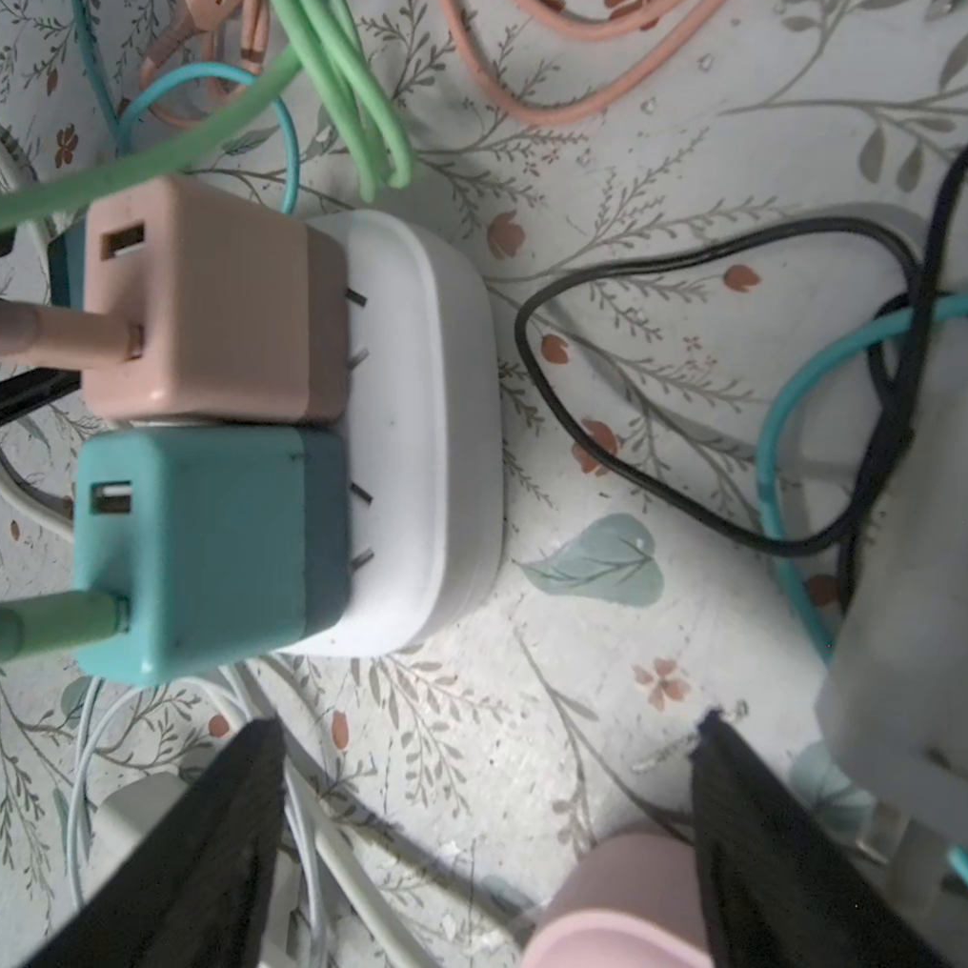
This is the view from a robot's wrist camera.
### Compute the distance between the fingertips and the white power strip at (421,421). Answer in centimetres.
6.3 cm

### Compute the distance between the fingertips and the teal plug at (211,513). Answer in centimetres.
5.9 cm

